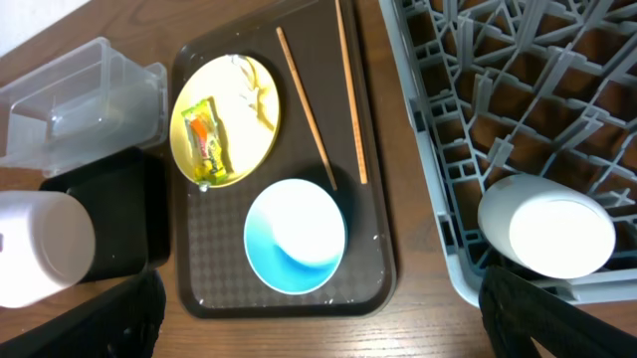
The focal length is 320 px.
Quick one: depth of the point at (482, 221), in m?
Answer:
0.281 m
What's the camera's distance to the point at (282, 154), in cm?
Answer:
40.9 cm
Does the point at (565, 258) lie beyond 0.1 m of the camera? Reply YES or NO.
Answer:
YES
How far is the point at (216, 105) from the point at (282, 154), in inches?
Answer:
5.3 in
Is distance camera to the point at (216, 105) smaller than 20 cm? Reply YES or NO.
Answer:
NO
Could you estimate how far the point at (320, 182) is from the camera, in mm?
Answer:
383 mm
